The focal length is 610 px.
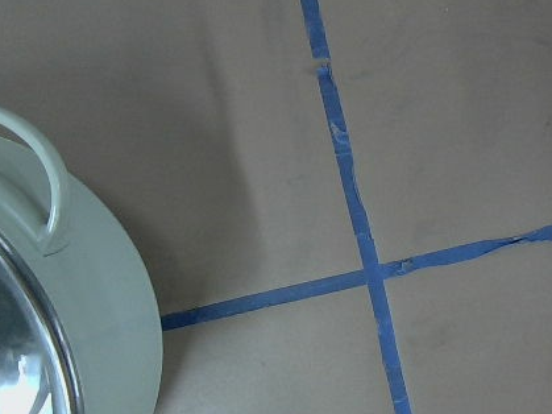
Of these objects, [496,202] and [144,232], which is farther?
[144,232]

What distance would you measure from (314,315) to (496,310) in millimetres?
113

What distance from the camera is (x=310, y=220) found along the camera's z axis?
1.218 ft

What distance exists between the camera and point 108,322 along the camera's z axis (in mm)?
294

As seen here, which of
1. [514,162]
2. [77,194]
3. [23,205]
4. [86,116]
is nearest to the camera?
[23,205]

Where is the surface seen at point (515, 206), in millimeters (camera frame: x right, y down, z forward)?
(145, -1, 358)

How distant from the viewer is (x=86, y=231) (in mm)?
311

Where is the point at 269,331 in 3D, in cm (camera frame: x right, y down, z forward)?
(-0.4, 7.8, 38.0)

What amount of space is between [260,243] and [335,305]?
6.0cm

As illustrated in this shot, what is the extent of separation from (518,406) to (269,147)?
0.743ft

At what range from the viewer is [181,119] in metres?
0.37

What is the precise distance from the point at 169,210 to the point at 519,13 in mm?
238

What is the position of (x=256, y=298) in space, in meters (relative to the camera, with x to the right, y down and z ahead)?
(-0.012, 0.057, 0.379)

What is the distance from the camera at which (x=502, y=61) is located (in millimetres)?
351

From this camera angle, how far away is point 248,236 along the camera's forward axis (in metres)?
0.38

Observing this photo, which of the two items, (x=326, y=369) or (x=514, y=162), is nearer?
(x=514, y=162)

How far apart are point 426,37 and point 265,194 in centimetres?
13.3

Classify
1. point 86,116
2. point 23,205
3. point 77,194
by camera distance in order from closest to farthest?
point 23,205, point 77,194, point 86,116

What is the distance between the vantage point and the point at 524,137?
354 millimetres

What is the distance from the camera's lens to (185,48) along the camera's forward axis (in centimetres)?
36.9

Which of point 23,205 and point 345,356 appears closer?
point 23,205

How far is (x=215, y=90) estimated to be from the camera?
14.56 inches

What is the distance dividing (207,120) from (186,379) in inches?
6.36
